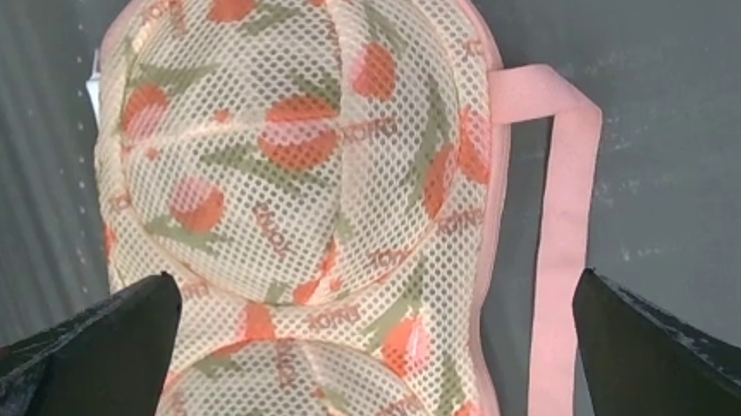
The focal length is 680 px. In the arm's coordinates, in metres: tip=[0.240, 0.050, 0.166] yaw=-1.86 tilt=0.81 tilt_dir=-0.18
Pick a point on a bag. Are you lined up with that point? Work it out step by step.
Bag: at (310, 97)
Where the gripper would land if lowered straight down: (413, 226)
Error right in the picture: about -0.038 m
Error up in the picture: about 0.049 m
Picture right, in the arm's axes = (cos(yaw), sin(yaw)) = (cos(-1.86), sin(-1.86)) = (-0.285, -0.958)
Picture up, in the arm's axes = (-sin(yaw), cos(yaw)) = (0.958, -0.285)
Move = error right * picture right + error up * picture up = -0.038 * (-0.285, -0.958) + 0.049 * (0.958, -0.285) = (0.058, 0.022) m
Target = tip + move = (0.240, 0.050) + (0.058, 0.022) = (0.298, 0.072) m
Length of the move = sqrt(0.058^2 + 0.022^2) = 0.062 m
Lined up (within 0.02 m)? 0.062 >= 0.02, so no
